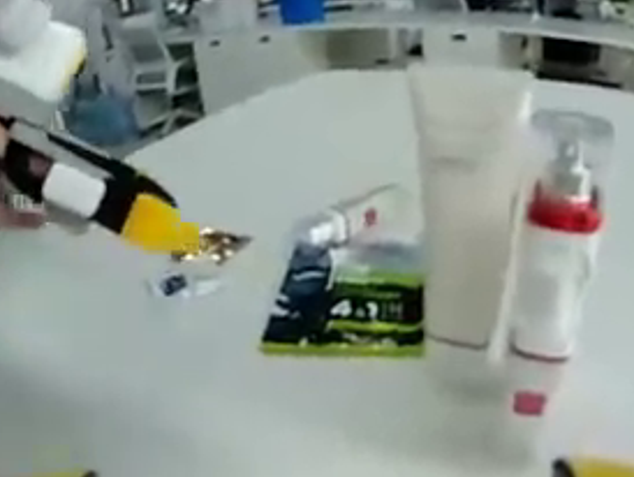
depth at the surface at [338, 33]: 10.3 feet
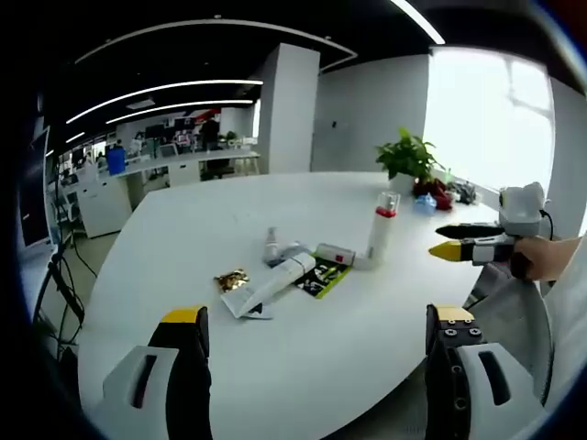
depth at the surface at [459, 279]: 1.2 feet
